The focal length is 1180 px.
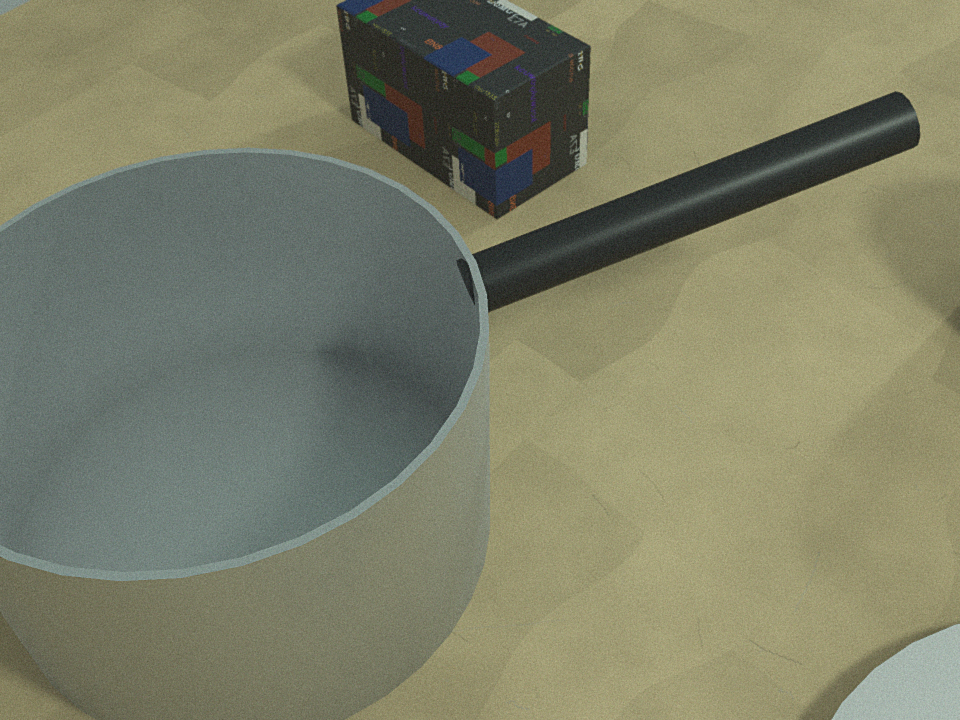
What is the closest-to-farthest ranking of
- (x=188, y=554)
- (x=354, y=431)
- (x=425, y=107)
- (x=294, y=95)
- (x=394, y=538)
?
(x=394, y=538) < (x=188, y=554) < (x=354, y=431) < (x=425, y=107) < (x=294, y=95)

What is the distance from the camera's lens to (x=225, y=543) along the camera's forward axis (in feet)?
1.56

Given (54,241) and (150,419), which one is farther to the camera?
(150,419)

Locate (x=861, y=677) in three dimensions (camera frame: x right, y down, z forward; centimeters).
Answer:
(13.9, 11.5, 43.0)

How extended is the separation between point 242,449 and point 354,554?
0.16 m

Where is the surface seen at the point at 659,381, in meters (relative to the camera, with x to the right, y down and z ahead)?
(0.081, 0.010, 0.531)

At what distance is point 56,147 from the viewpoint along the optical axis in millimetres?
667

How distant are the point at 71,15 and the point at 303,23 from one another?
0.15m

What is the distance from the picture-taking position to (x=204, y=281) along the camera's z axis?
51.2cm

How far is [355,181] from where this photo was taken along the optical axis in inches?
18.17

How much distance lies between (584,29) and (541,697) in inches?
17.55

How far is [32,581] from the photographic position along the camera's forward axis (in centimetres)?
34.6

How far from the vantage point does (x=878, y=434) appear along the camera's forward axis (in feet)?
1.66

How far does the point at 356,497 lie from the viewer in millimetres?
488

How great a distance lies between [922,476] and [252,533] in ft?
0.91

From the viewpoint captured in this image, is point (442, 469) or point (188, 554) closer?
point (442, 469)

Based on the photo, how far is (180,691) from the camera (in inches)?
15.19
